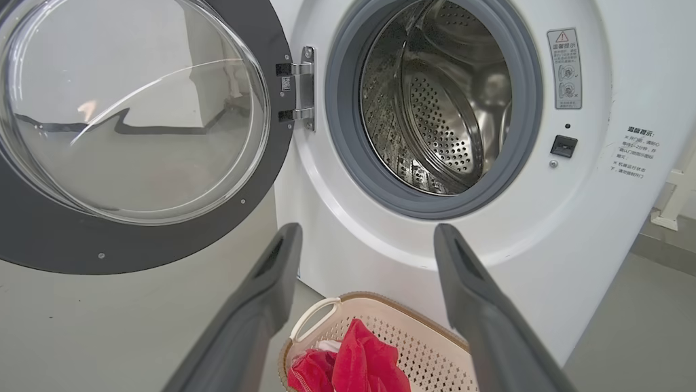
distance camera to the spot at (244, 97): 50.4 cm
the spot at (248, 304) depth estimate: 7.6 cm
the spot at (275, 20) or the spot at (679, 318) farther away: the spot at (679, 318)
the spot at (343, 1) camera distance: 49.3 cm
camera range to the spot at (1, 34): 32.9 cm
